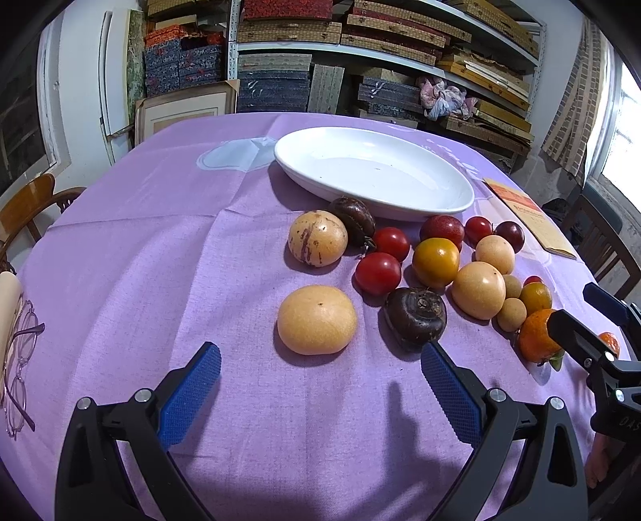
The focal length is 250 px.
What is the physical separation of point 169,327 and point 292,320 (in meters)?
0.085

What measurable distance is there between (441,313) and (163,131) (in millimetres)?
707

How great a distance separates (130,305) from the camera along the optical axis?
140 mm

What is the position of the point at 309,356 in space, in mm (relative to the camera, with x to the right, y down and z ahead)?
(-7, 48, 135)

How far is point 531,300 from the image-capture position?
0.490 feet

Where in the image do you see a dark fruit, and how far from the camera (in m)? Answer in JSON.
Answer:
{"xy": [416, 317], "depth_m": 0.136}

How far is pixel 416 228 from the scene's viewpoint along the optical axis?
232mm

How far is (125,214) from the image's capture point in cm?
21.3

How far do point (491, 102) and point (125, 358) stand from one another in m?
1.855

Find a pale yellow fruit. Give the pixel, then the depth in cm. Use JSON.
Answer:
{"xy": [317, 320], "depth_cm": 12.1}

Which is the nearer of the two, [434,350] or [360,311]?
[434,350]

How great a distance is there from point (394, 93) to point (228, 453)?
150.4cm

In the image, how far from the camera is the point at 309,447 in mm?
100

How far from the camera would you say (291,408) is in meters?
0.114

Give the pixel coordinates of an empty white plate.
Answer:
(457, 200)

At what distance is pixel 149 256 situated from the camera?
173 mm

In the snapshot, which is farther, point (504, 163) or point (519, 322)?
point (504, 163)

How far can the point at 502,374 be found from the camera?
13.2cm

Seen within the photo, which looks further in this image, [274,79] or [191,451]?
[274,79]

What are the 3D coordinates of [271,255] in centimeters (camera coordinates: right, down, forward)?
(-3.9, -1.4, 18.8)
